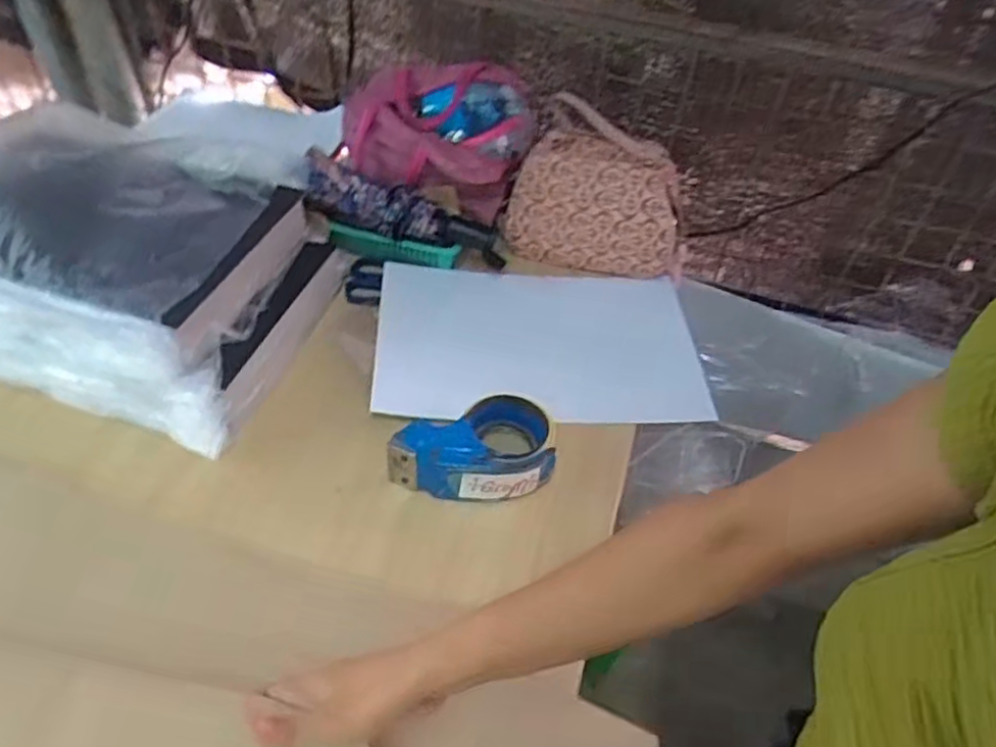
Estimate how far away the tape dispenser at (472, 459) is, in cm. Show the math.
Edge pixels: (388, 470), (549, 435)
Physical size ≈ 16.4 cm
Size in the image = √((549 − 388)² + (470 − 435)²) = 165 px
Focal length ≈ 700 px
Distance from the camera = focal length × physical size / size in the image = 700 × 16.4 / 165 = 69.6 cm
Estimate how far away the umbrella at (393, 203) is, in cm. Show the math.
Edge pixels: (307, 177), (505, 263)
Physical size ≈ 27.1 cm
Size in the image = √((505 − 307)² + (263 − 177)²) = 216 px
Distance from the camera = focal length × physical size / size in the image = 700 × 27.1 / 216 = 87.8 cm
